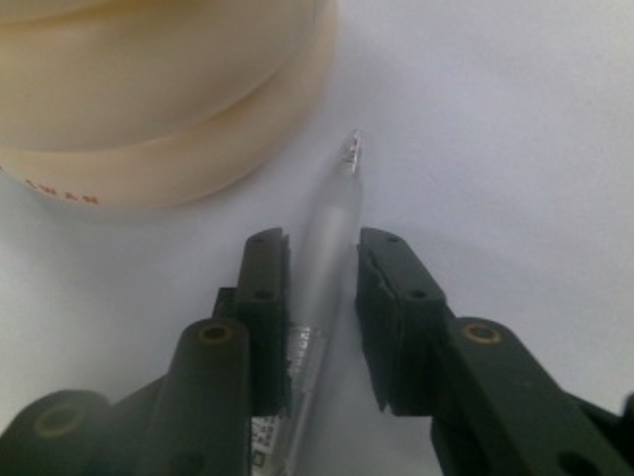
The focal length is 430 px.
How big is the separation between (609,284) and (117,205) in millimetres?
124

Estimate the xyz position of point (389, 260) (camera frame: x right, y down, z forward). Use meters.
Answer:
(0.013, 0.004, 0.083)

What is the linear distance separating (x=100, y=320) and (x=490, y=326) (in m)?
0.09

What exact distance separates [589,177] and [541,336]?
0.05m

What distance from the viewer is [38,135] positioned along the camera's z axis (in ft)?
0.22

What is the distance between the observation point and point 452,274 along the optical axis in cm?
11.4

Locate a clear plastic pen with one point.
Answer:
(329,225)

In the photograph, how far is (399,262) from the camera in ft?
0.27

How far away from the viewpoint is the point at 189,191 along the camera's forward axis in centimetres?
9.9

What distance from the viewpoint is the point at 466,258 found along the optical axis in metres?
0.12

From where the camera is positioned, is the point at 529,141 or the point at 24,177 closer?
the point at 24,177

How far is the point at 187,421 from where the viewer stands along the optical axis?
0.05 metres

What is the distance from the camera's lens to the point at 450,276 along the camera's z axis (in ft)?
0.38

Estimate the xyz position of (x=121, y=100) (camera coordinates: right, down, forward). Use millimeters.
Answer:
(-30, -21, 65)

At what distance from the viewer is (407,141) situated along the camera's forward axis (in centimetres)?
12.3

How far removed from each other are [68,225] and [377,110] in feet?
0.30

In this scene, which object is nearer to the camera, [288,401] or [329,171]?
[288,401]

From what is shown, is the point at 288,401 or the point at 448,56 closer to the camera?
the point at 288,401
